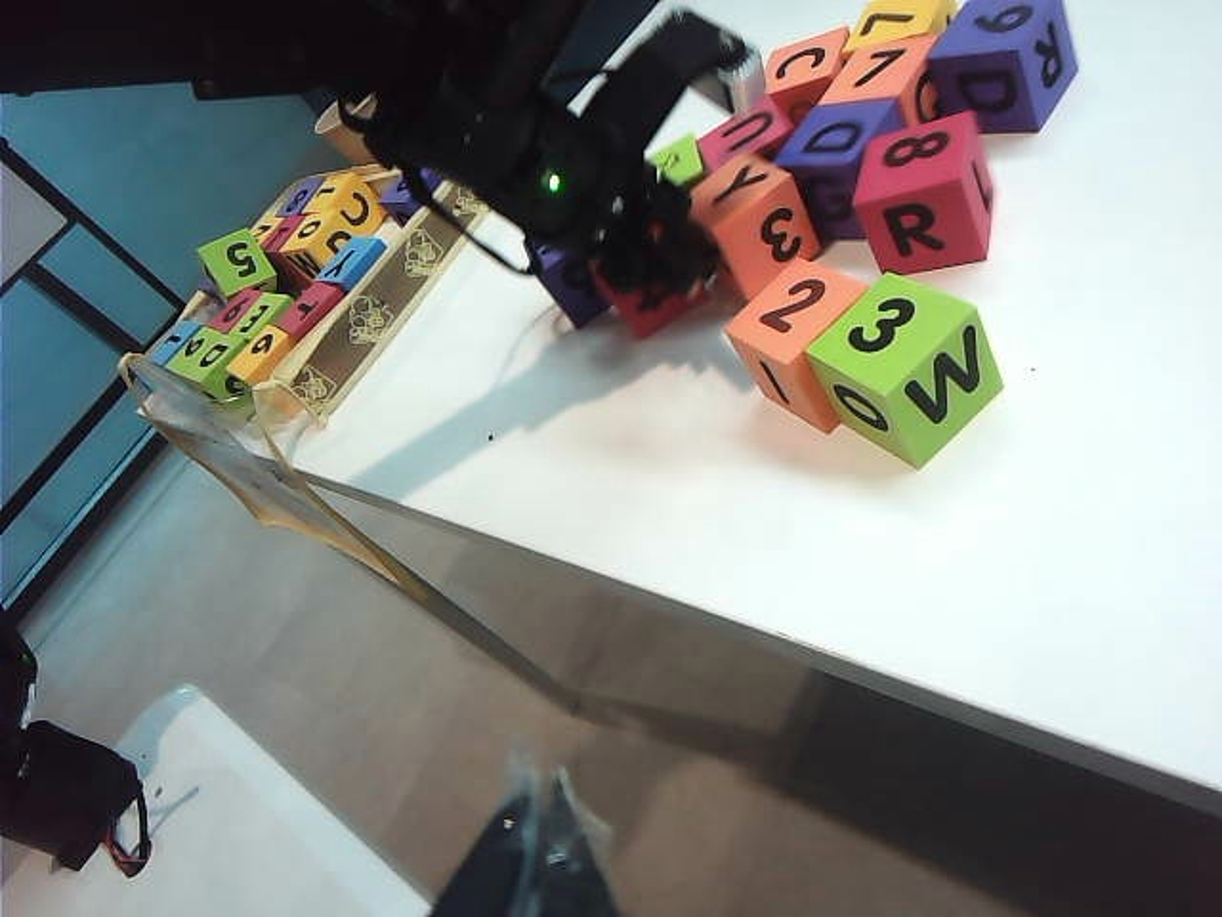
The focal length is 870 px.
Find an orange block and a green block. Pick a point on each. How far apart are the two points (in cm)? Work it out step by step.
Orange block: pixel (800, 316), depth ≈ 38.4 cm
Green block: pixel (902, 365), depth ≈ 33.7 cm
Gap across the image ≈ 4.0 cm
Depth gap = 38.4 − 33.7 = 4.7 cm
Total distance = √(gap across the image² + depth gap²) = √(4.0² + 4.7²) = 6.2 cm
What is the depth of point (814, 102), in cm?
51.0
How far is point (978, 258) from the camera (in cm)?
41.7
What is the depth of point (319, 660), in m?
1.682
